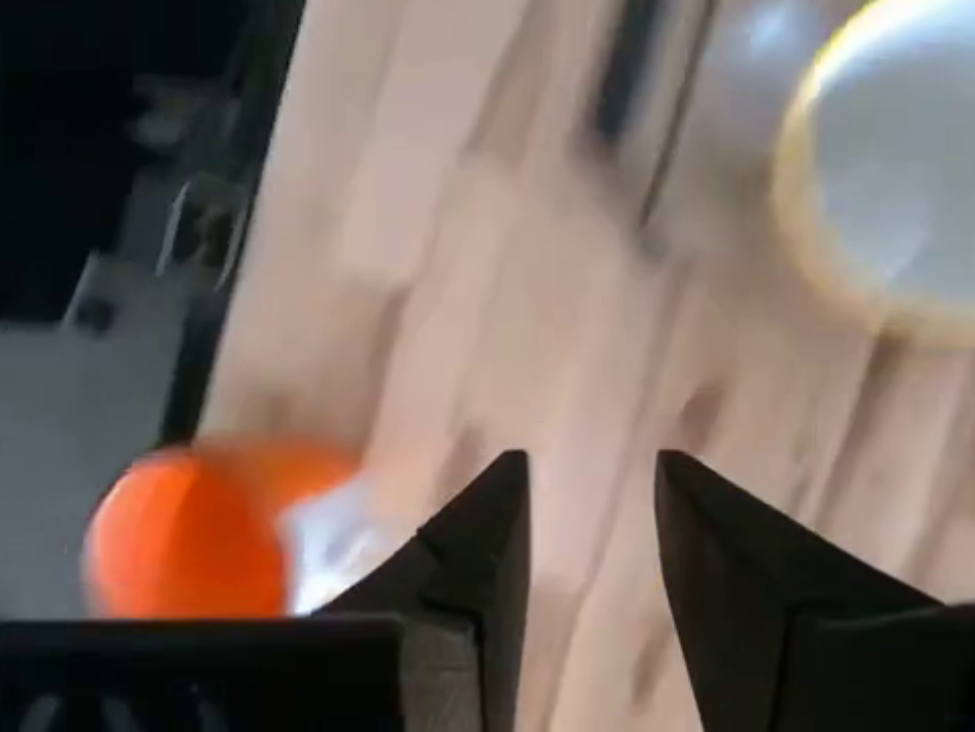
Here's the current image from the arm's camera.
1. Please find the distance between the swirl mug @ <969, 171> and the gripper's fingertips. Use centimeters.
about 12.7 centimeters
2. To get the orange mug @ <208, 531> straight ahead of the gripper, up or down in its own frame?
down
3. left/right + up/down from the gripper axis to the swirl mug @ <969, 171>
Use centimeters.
right by 9.5 centimeters, up by 4.5 centimeters
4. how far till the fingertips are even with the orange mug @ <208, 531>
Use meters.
about 0.126 meters
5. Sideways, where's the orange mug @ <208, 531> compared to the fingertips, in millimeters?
left by 141 millimeters
